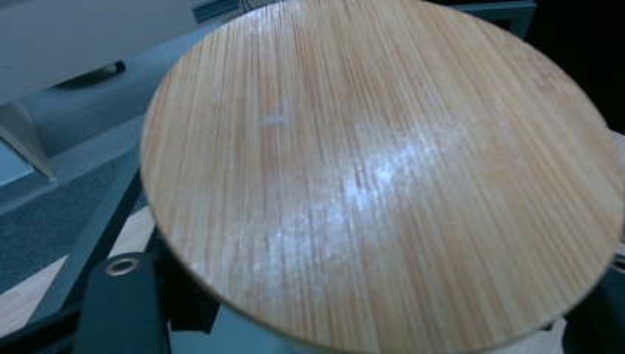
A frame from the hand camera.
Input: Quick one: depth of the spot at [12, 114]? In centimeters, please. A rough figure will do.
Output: roughly 125 cm
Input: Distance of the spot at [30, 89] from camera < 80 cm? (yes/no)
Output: no
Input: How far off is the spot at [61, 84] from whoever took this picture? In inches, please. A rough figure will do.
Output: roughly 66 in
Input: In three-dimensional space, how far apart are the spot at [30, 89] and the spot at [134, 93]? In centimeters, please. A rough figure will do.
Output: roughly 52 cm
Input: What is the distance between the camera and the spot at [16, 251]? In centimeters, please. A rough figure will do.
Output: roughly 102 cm
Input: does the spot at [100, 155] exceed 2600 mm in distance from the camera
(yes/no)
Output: no
